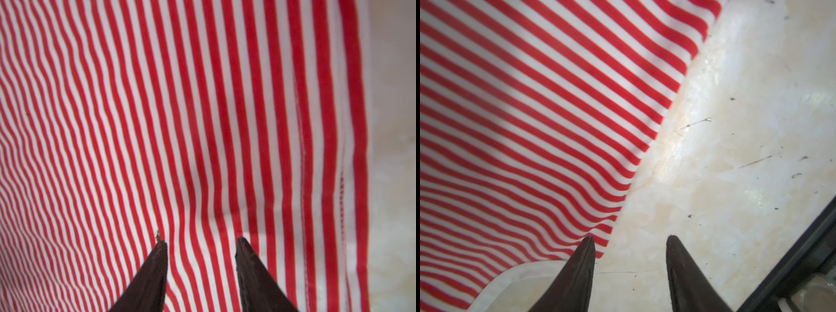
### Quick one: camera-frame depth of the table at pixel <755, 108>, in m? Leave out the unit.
0.117

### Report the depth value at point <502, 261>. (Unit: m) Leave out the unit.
0.142

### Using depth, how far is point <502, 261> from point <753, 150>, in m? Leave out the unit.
0.210

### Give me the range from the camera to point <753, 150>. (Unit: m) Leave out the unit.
0.129

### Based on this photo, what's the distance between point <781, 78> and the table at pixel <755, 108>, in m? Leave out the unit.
0.022

